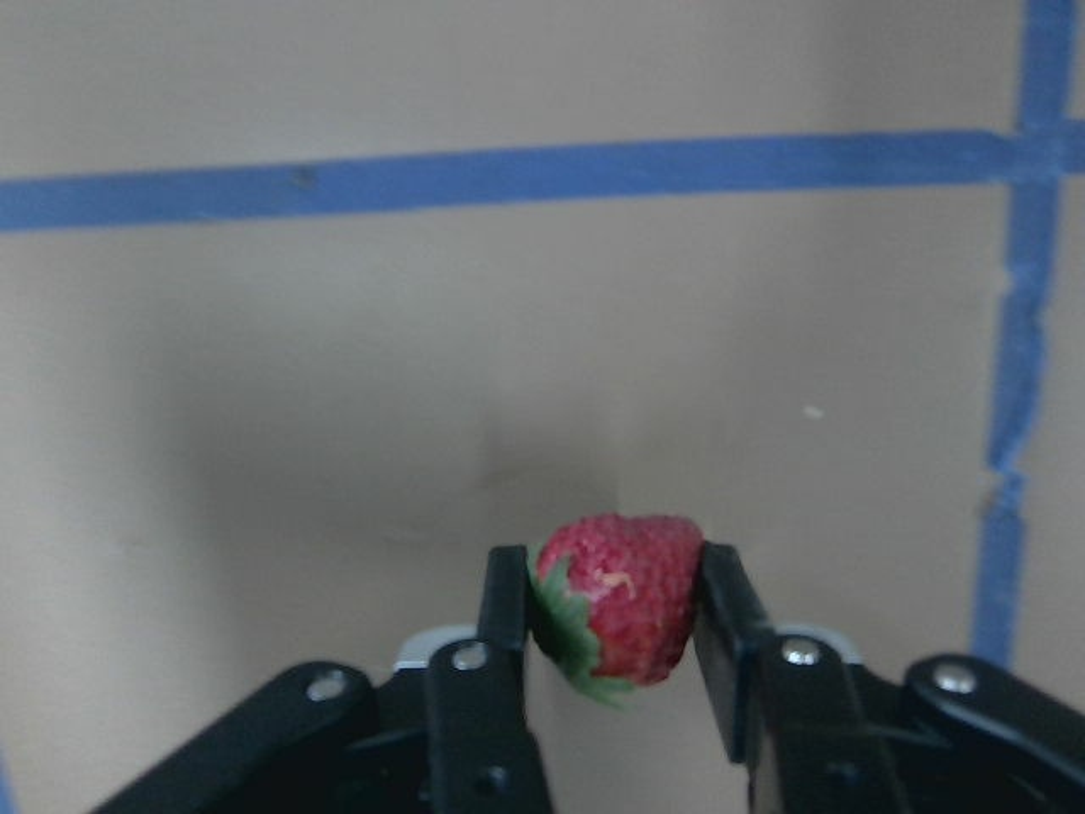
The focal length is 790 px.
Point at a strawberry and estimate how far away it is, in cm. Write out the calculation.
Location: (612, 575)
Edges: (612, 702), (617, 516)
Apparent span = sqrt((617 - 612)**2 + (702 - 516)**2) = 186 px
Physical span ~ 3.2 cm
Depth = focal length * physical span / apparent span = 790 * 3.2 / 186 = 13.6 cm
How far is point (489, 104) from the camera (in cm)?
14.2
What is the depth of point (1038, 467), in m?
0.162
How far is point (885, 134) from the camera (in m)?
0.145
